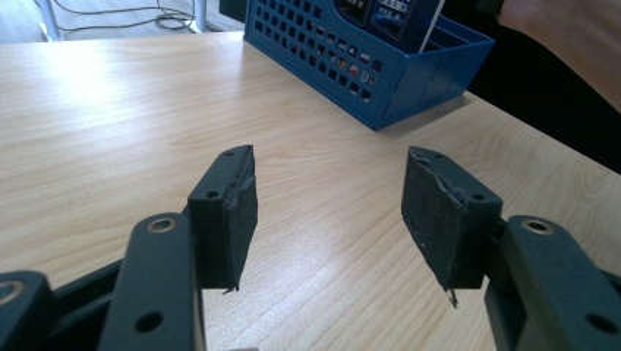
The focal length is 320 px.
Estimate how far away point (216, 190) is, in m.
0.079
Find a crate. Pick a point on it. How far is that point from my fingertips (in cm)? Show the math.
Where the fingertips would meet: pixel (324, 161), depth ≈ 10.8 cm
Crate: pixel (384, 84), depth ≈ 33.2 cm
Forward = object depth - fingertip depth = 33.2 - 10.8 = 22.4 cm
Right of the fingertips ≈ 7.3 cm
Down from the fingertips ≈ -9.1 cm
Straight-line distance = sqrt(forward^2 + right^2 + down^2) = sqrt(22.4^2 + 7.3^2 + (-9.1)^2) = 25.3 cm
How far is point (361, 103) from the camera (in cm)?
36.0
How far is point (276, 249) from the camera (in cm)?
21.4
